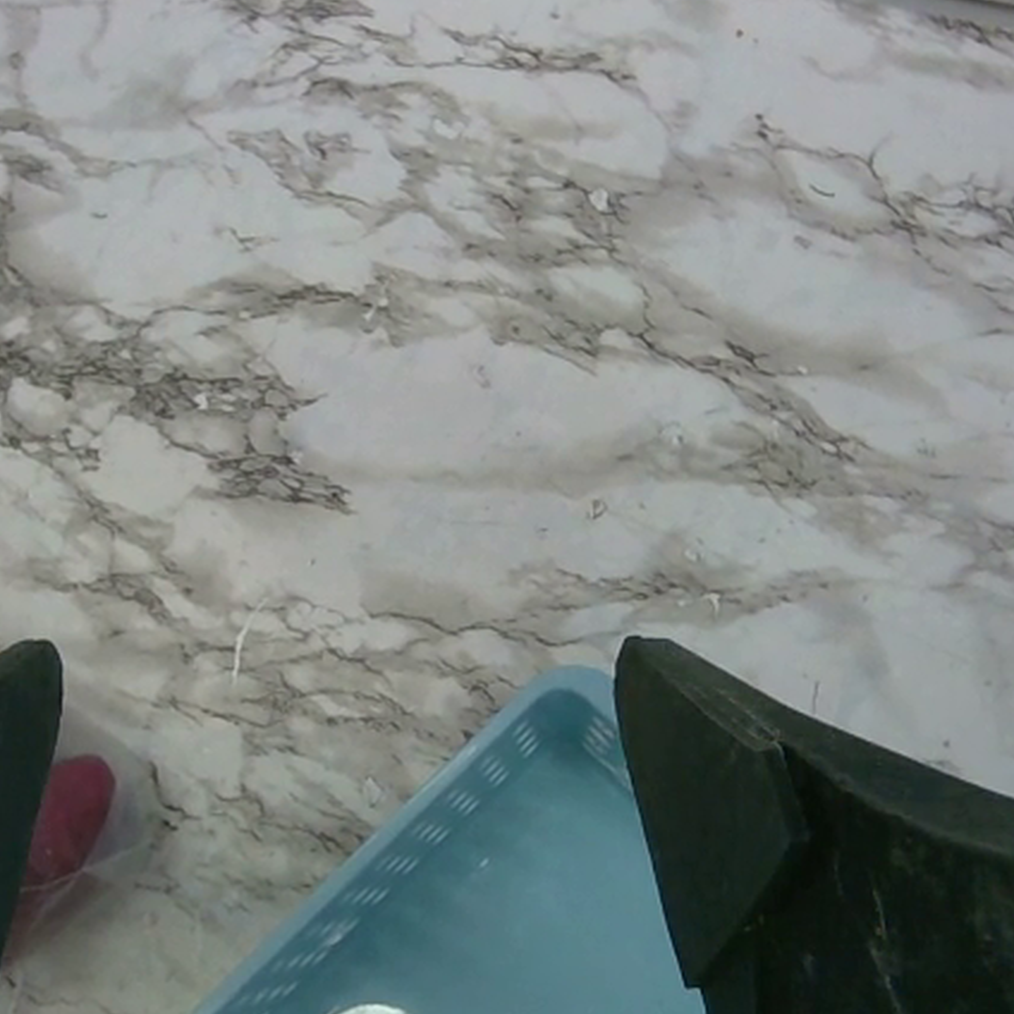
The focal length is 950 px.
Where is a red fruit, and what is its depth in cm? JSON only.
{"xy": [80, 785], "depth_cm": 34.5}
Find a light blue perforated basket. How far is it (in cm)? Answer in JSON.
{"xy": [479, 964], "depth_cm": 33.6}
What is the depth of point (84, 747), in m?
0.391
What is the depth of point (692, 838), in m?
0.116
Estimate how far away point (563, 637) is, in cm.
37.1
